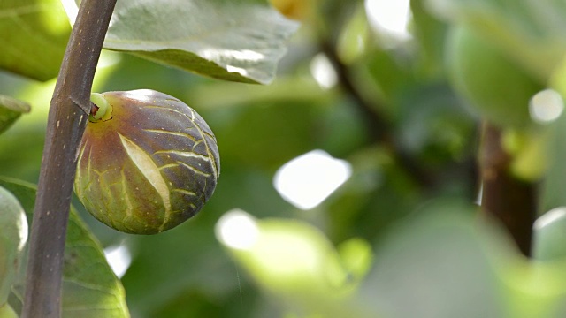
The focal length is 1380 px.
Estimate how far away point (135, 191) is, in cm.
43.0
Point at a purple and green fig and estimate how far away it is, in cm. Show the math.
Position in the image: (145, 162)
Endpoints: (127, 91), (163, 230)
Size in pixels = √((163 − 127)² + (230 − 91)²) = 144 px
Actual size ≈ 4.5 cm
Depth = focal length × actual size ÷ size in pixels = 1380 × 4.5 ÷ 144 = 43.1 cm
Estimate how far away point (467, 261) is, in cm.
36.9
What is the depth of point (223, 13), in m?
0.482
